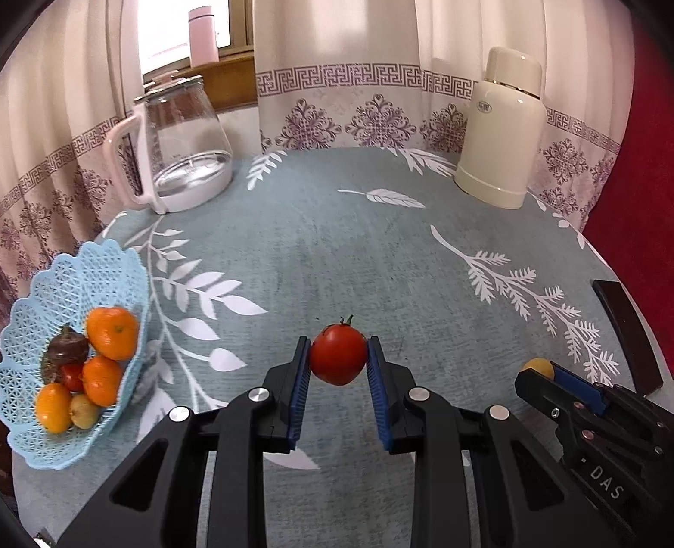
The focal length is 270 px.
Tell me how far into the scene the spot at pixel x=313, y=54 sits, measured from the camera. 382 mm
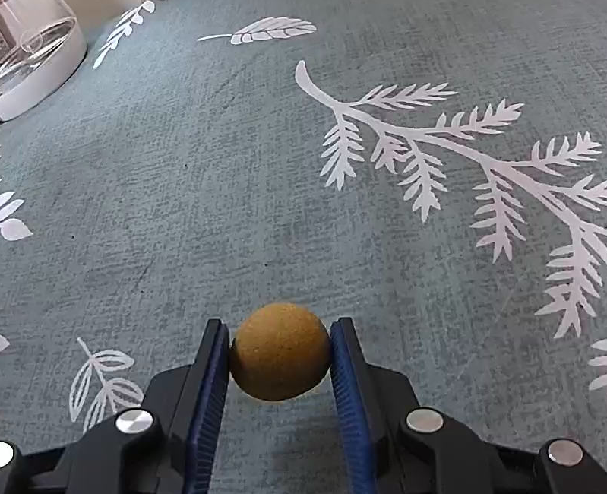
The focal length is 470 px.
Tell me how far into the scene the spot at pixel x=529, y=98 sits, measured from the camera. 195 mm
